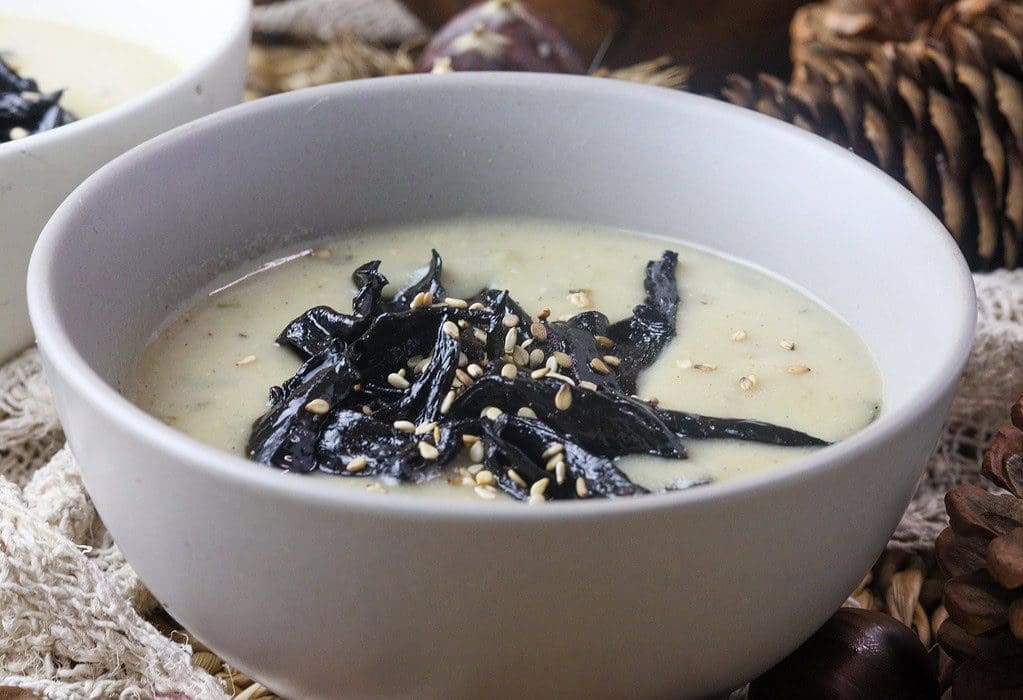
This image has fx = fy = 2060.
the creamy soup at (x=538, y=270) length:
12.1 cm
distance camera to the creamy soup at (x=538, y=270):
37.4 cm
